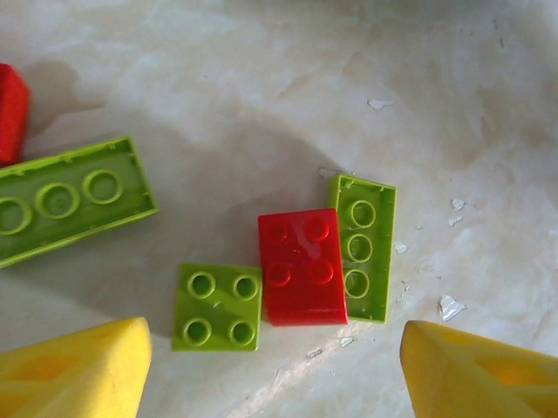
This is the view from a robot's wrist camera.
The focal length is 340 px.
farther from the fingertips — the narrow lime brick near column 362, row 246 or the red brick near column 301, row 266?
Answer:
the narrow lime brick
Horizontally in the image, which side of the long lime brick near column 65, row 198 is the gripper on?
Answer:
right
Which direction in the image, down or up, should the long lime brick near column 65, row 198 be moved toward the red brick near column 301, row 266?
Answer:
down
